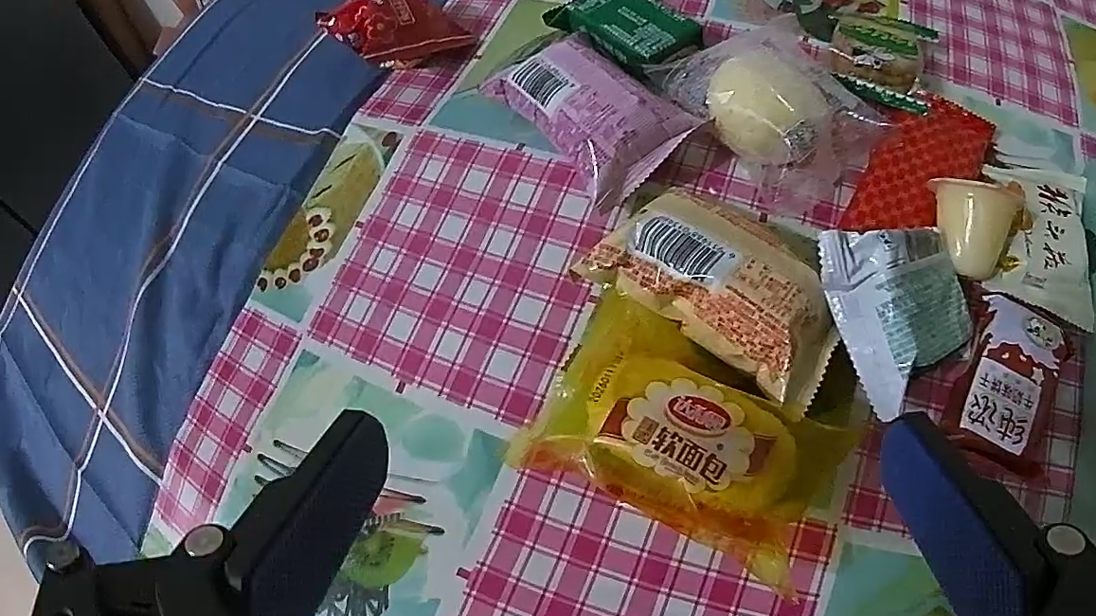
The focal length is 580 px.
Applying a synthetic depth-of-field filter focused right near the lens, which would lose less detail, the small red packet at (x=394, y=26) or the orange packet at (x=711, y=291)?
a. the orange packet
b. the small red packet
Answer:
a.
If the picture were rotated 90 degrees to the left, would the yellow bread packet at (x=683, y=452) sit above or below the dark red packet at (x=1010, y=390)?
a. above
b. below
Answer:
b.
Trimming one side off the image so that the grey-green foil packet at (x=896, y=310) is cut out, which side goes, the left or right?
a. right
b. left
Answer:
a.
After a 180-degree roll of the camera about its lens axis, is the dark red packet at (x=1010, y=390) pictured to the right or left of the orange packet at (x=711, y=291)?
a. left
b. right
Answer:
a.
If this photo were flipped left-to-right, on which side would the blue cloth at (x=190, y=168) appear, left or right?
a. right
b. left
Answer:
a.
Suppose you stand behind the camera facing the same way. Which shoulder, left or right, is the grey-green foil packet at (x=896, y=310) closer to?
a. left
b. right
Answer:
b.
